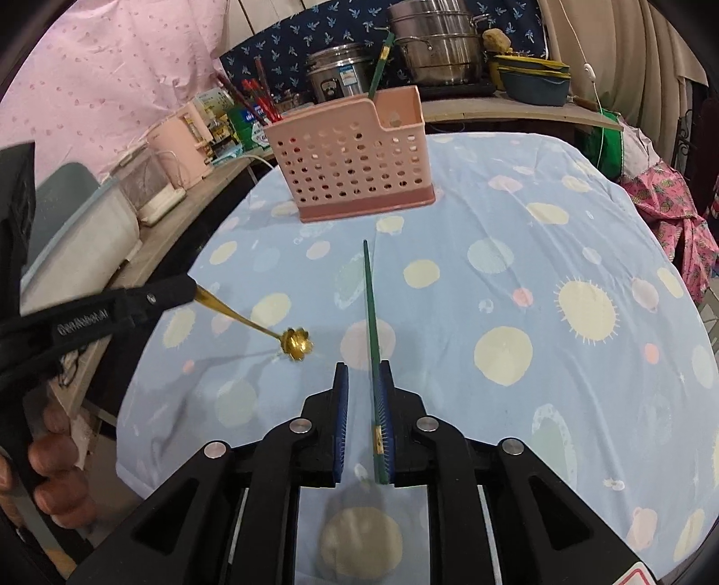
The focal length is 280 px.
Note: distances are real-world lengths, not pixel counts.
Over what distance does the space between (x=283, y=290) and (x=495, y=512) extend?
27.6 cm

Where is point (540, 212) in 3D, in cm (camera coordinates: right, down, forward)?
(20.8, -10.4, 26.4)

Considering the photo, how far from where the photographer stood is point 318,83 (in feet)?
2.443

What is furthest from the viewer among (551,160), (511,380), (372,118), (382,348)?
(551,160)

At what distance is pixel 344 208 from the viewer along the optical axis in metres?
0.342

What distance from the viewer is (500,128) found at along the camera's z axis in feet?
1.849

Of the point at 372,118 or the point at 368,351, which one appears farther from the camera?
the point at 372,118

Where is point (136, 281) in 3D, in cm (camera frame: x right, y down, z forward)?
(-38.2, -3.7, 36.0)

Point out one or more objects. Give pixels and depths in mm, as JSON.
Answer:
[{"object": "gold flower-bowled spoon", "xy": [294, 344], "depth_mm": 225}, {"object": "green chopstick", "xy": [371, 324], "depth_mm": 233}]

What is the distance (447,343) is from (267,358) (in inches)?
6.14

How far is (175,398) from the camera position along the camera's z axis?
0.235 meters

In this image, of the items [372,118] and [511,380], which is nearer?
[511,380]

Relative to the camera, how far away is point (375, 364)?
20.7 cm

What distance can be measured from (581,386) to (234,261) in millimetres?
413

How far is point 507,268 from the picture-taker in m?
0.228

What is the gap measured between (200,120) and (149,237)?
0.378 metres

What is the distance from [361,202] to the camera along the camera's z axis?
1.090 ft

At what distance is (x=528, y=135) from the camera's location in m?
0.427
